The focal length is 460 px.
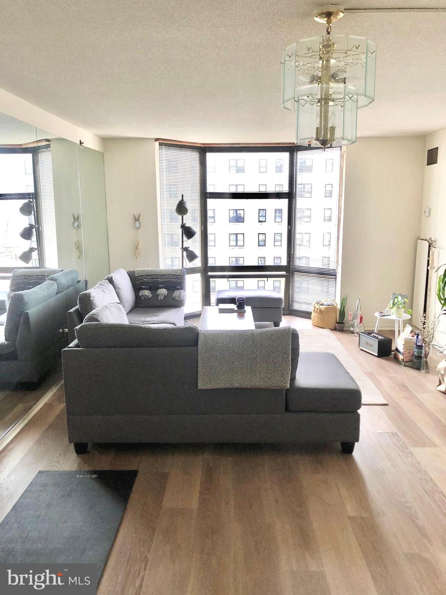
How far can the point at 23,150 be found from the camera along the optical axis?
3.46m

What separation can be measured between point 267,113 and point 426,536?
3.65m

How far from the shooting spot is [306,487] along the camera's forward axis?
2.69 m

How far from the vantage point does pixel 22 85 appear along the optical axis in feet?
10.9

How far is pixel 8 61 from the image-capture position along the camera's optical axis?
2785 mm

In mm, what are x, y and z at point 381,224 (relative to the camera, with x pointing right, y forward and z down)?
(2093, 6090, -961)

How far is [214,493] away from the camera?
264 centimetres

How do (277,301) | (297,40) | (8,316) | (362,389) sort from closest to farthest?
(297,40), (8,316), (362,389), (277,301)

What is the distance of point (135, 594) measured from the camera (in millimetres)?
1932

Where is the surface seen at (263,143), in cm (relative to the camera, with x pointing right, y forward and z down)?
(56, 645, -214)

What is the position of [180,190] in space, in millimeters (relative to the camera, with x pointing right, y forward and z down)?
(-584, 6426, -1493)

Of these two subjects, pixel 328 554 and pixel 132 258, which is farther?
pixel 132 258

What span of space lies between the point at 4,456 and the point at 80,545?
1147 millimetres

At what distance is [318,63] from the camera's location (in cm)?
221

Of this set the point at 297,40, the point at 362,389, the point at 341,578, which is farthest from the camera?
the point at 362,389

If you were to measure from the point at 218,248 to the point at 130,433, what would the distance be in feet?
13.7

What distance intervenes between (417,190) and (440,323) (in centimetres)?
181

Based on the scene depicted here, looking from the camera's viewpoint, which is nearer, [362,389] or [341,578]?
[341,578]

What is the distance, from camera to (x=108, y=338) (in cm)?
294

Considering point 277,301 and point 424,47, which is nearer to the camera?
point 424,47

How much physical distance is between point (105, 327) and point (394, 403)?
249cm

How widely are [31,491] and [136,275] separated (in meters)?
3.37

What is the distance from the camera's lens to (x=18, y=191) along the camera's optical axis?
3.33m
